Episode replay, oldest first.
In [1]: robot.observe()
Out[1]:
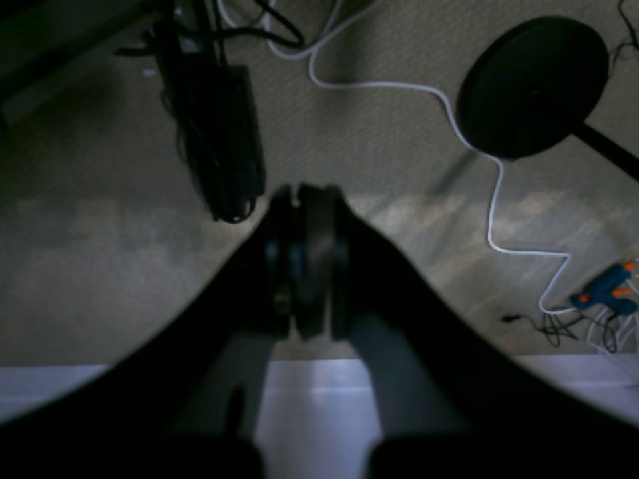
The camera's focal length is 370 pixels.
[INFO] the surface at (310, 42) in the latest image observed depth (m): 0.292
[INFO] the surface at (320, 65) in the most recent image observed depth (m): 0.304
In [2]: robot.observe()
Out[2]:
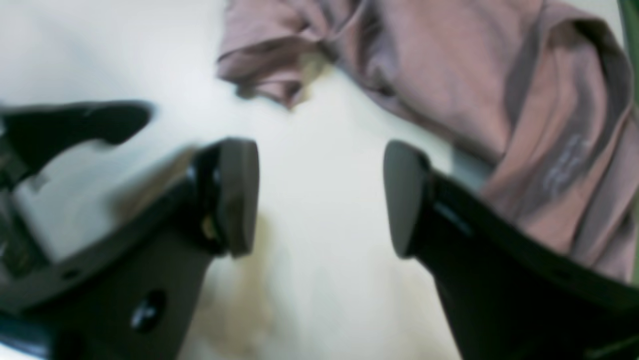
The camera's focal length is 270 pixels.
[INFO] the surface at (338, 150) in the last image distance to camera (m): 0.242
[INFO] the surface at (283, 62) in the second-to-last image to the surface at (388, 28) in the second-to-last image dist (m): 0.088
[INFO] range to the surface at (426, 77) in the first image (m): 0.315
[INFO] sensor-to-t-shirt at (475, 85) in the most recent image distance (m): 0.232
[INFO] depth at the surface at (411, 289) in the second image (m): 0.232
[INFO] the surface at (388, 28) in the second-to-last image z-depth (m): 0.289
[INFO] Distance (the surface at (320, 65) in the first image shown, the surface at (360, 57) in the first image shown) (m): 0.033
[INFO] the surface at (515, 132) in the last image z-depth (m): 0.232
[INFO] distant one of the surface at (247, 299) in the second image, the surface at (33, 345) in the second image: surface at (247, 299) in the second image
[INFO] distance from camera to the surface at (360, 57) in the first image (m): 0.302
